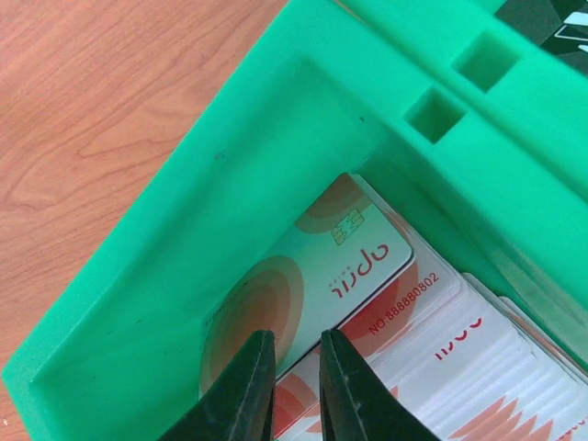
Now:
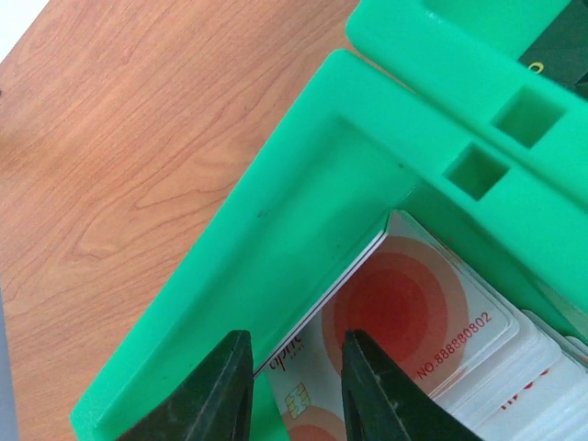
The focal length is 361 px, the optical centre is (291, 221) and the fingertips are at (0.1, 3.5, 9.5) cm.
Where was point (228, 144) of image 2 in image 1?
[183, 93]
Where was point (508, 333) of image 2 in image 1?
[451, 291]
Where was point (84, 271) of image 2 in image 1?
[19, 222]
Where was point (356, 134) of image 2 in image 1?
[319, 79]
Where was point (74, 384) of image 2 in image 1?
[7, 340]
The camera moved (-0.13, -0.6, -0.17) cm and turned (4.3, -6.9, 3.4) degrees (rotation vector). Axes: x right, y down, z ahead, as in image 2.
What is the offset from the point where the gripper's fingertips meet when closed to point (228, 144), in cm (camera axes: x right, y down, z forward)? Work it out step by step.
Same point in image 1: (183, 93)
Lens distortion: small
With the camera's turn undone = (183, 93) rotated by (-4.3, 6.9, -3.4) degrees = (225, 131)
Parallax in y = 131 - 144 = -13 px
Pixels from centre = 131 - 221 = -90 px
Depth = (focal length * move down - pixels from centre * move ahead) / parallax = (361 * (-0.6) - (-90) * (-0.17)) / (-13) = (-216.6 - 15.3) / (-13) = -231.9 / (-13) = 17.8 cm
Right of the camera = (x - centre x) * depth / focal length = (228 - 291) * 17.8 / 361 = -3.1 cm
Down from the camera = (y - centre y) * depth / focal length = (144 - 221) * 17.8 / 361 = -3.8 cm
From the fingertips = (right, down, depth) - fingertips = (-3.1, -3.8, 17.8) - (0.1, 3.5, 9.5) = (-3.2, -7.3, 8.3) cm
Between the fingers? no
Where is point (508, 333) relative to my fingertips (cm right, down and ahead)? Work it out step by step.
Same point in image 1: (451, 291)
Lens distortion: small
With the camera's turn undone = (451, 291) rotated by (-4.3, 6.9, -3.4) degrees = (515, 313)
Parallax in y = 313 - 333 = -20 px
Pixels from centre = 313 - 221 = 92 px
Depth = (focal length * move down - pixels from centre * move ahead) / parallax = (361 * (-0.6) - 92 * (-0.17)) / (-20) = (-216.6 - (-15.64)) / (-20) = -200.96 / (-20) = 10.0 cm
Right of the camera = (x - centre x) * depth / focal length = (508 - 291) * 10.0 / 361 = 6.0 cm
Down from the camera = (y - centre y) * depth / focal length = (333 - 221) * 10.0 / 361 = 3.1 cm
From the fingertips = (right, down, depth) - fingertips = (6.0, 3.1, 10.0) - (0.1, 3.5, 9.5) = (5.9, -0.4, 0.5) cm
Between the fingers? no
